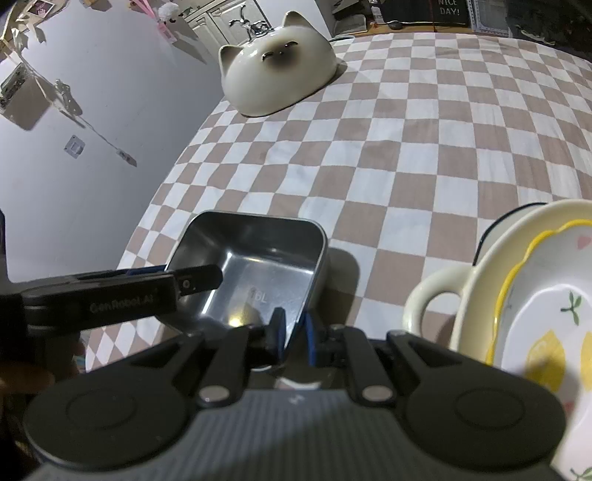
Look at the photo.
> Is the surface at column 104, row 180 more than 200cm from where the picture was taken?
no
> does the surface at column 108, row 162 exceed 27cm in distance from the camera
yes
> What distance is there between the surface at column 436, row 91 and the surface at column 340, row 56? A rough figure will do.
20cm
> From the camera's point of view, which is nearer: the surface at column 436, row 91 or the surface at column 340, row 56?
the surface at column 436, row 91
